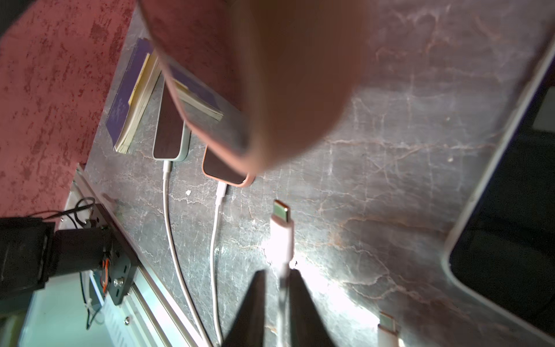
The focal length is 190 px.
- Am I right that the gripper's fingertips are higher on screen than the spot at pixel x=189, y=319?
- Yes.
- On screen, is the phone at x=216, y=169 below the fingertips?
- No.
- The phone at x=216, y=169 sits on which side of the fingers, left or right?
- Easy: left.
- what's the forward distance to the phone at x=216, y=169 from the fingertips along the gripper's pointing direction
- About 5.2 inches along the axis.
